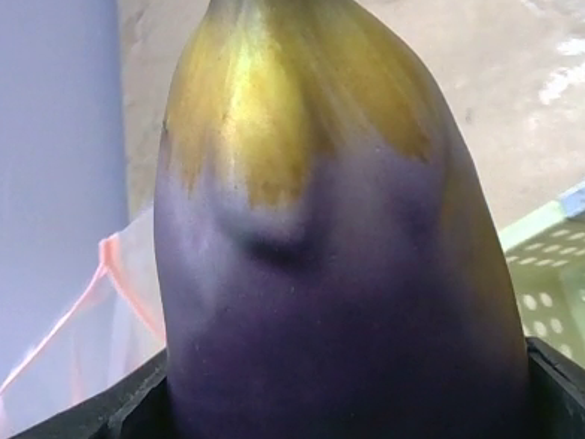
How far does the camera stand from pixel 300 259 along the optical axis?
8.5 cm

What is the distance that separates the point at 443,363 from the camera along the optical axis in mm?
91

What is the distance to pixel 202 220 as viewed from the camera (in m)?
0.088

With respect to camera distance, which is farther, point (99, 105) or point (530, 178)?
point (99, 105)

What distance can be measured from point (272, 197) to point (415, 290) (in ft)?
0.077

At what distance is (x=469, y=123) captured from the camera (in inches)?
16.00

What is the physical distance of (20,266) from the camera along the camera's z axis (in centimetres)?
72.0

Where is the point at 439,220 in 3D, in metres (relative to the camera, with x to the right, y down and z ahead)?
(0.021, 0.000, 0.089)

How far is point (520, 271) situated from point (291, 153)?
0.869ft

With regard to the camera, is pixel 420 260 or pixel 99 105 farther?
pixel 99 105

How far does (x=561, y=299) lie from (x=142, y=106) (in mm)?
538

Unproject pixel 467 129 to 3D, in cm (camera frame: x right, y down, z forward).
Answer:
(11.3, -5.8, 40.8)

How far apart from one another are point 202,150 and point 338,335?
3.1 centimetres

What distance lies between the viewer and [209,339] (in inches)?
3.57

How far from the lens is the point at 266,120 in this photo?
0.085 m

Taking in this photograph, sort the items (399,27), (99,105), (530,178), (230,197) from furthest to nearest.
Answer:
1. (99,105)
2. (399,27)
3. (530,178)
4. (230,197)

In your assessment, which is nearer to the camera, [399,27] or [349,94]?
[349,94]

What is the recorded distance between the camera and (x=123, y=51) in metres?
0.785

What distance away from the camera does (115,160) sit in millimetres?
803

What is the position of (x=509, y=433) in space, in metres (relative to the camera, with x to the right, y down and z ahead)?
(0.035, 0.035, 0.100)

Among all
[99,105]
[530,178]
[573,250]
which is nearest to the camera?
[573,250]

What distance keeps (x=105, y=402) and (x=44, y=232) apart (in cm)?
68.0

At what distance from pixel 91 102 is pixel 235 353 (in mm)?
758
